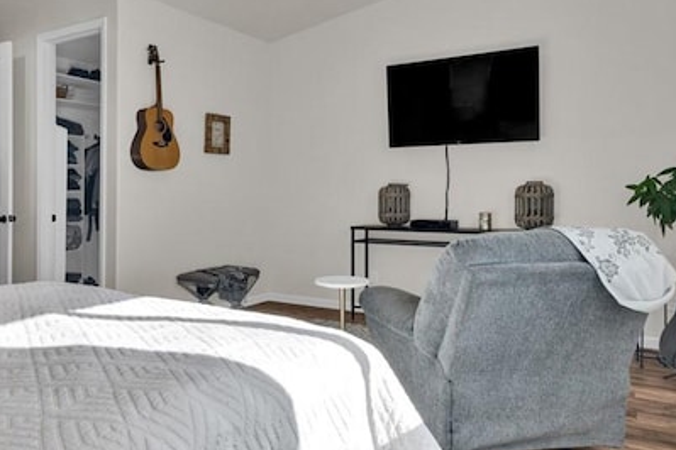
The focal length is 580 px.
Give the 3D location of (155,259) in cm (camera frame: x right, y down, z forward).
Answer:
(-139, 26, 433)

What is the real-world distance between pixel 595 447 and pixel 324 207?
339 cm

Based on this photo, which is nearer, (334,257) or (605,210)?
(605,210)

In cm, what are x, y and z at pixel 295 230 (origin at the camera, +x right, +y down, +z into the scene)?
(-41, 6, 553)

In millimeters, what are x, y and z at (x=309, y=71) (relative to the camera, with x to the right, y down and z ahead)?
(-276, -1424, 5450)

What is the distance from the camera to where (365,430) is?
115 cm

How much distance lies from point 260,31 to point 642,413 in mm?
4203

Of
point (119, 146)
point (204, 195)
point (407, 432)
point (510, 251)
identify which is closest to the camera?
point (407, 432)

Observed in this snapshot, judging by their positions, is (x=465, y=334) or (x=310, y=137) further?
(x=310, y=137)

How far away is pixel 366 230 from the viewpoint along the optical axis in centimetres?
498

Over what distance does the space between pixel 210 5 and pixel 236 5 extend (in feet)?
0.71

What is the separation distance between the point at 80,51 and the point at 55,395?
196 inches

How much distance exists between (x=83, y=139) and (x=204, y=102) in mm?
1501

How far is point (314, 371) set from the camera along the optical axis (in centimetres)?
110

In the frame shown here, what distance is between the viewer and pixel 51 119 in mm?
4328

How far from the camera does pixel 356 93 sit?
523cm

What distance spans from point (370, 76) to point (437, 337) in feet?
11.8

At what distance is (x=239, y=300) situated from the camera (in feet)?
14.4

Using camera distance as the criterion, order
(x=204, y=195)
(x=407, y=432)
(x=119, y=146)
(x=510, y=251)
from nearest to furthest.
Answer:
(x=407, y=432)
(x=510, y=251)
(x=119, y=146)
(x=204, y=195)

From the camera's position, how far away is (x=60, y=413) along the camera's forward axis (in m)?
0.76

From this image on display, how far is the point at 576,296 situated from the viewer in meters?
1.96

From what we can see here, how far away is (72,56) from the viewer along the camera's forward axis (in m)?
5.24

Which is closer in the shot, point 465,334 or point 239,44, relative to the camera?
point 465,334
